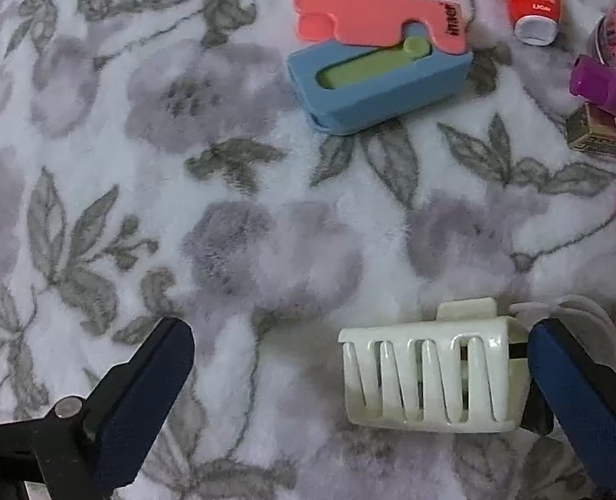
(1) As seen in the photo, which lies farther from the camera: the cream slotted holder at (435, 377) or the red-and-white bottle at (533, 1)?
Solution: The red-and-white bottle
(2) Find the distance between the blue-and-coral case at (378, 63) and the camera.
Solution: Around 14.3cm
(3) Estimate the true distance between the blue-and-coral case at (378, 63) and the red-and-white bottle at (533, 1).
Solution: Around 8.7cm
